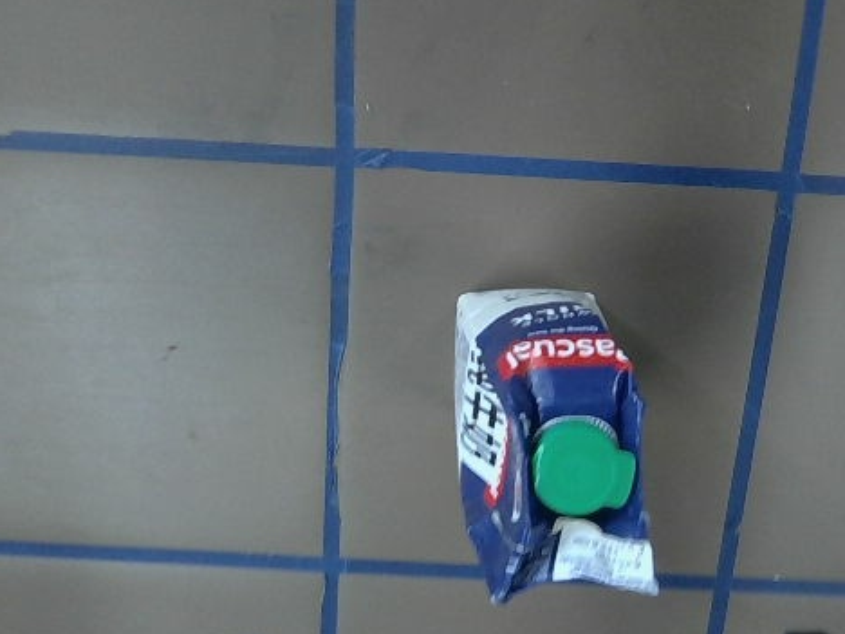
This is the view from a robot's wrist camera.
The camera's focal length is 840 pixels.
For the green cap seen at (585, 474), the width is 3.4cm.
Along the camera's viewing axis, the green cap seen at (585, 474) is 28.5cm out.
